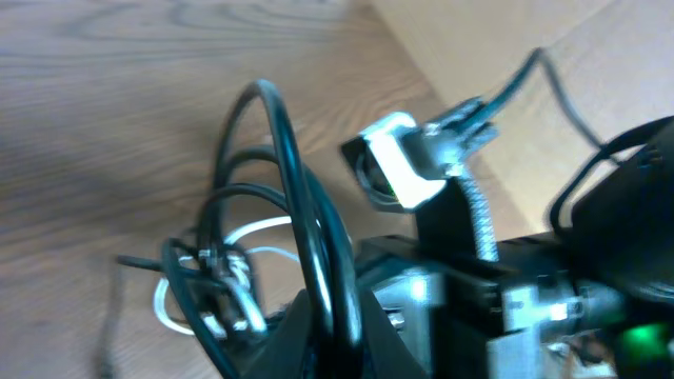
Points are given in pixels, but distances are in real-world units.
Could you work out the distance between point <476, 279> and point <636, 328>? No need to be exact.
Measured point to point, point <476, 279> and point <636, 328> are 11 centimeters apart.

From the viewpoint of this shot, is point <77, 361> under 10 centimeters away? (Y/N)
N

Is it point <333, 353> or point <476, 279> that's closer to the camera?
Of point <333, 353> and point <476, 279>, the lower depth value goes to point <333, 353>.

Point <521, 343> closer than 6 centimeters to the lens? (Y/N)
N

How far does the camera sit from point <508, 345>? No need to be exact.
Looking through the camera, point <508, 345> is about 12 centimeters away.

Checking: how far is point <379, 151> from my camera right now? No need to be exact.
The distance between the lens and point <379, 151> is 15 centimeters.

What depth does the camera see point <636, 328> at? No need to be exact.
Looking through the camera, point <636, 328> is about 17 centimeters away.

